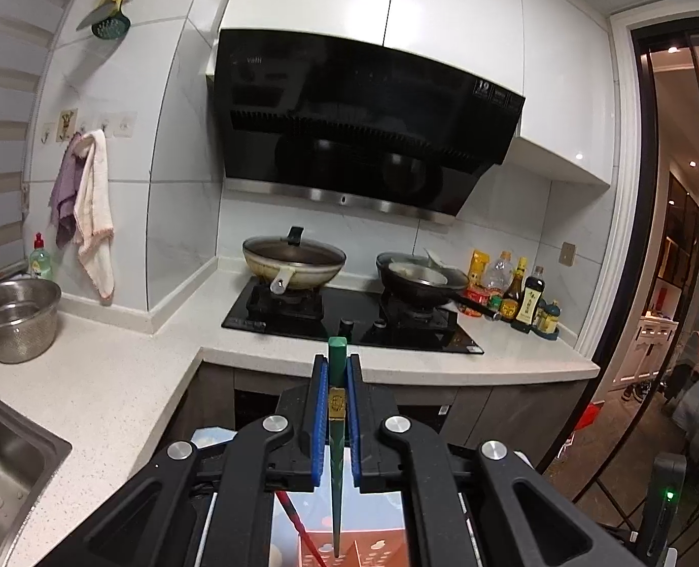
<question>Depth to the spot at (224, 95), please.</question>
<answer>roughly 0.701 m</answer>
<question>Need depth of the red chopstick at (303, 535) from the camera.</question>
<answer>roughly 0.223 m</answer>
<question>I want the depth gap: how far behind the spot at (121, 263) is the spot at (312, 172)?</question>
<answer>roughly 0.448 m</answer>
